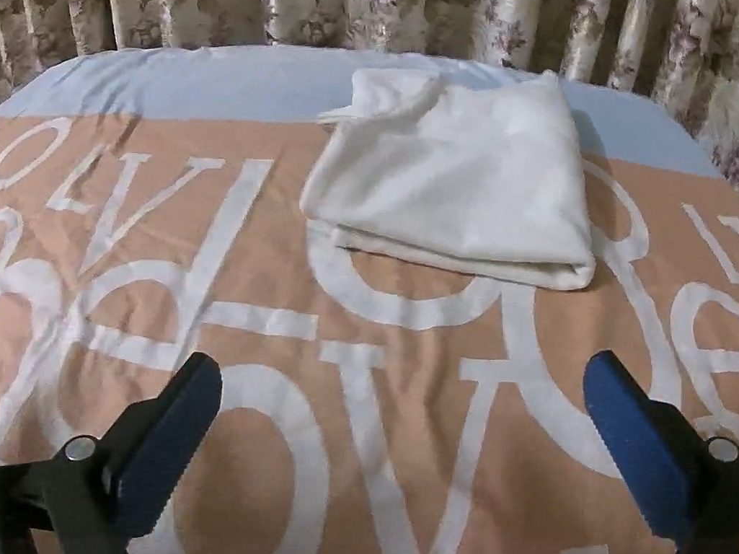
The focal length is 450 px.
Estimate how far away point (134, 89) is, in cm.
50.2
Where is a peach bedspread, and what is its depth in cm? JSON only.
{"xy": [369, 493], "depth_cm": 18.0}
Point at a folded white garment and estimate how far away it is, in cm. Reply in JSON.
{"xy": [456, 190], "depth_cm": 30.5}
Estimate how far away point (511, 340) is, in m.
0.26
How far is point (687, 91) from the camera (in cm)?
68.0
